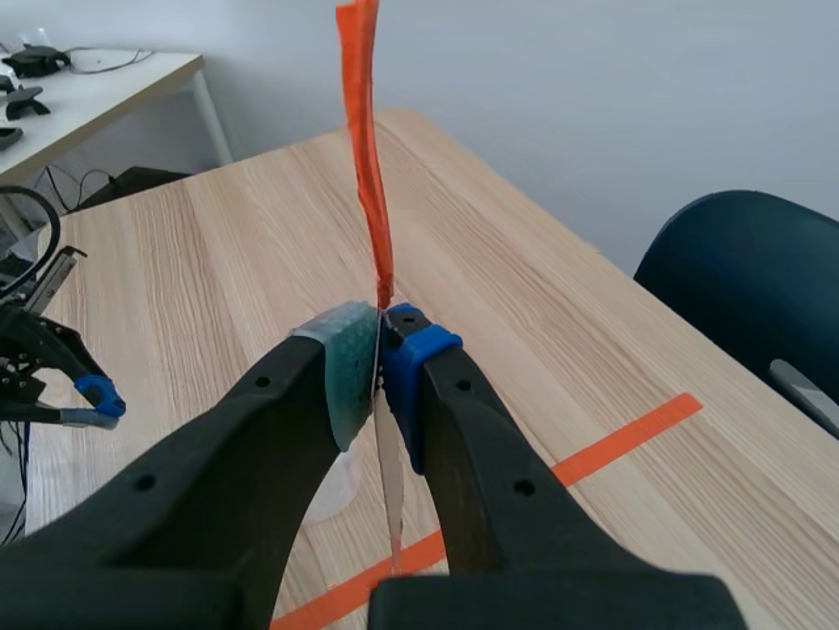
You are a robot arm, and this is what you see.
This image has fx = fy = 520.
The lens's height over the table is 387 millimetres.
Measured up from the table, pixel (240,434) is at 324 millimetres.
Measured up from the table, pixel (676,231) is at 17 millimetres.
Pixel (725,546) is 0 millimetres above the table.
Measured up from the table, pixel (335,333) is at 310 millimetres.
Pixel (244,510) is 315 millimetres above the table.
